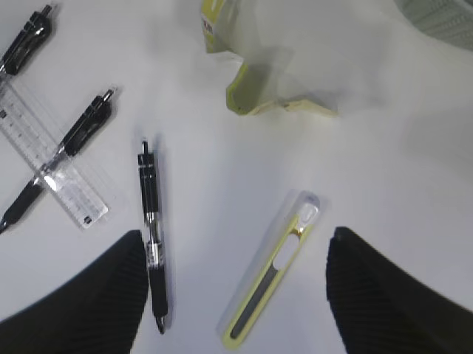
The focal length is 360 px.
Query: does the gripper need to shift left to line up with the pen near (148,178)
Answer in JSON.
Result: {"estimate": true}
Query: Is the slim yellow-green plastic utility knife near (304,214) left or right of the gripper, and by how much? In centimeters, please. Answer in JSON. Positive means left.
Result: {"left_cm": -5.0}
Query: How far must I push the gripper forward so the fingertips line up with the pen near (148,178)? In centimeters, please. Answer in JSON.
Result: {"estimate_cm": 13.3}
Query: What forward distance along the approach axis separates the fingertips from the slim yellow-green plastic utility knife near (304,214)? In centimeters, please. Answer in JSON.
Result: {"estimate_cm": 11.1}
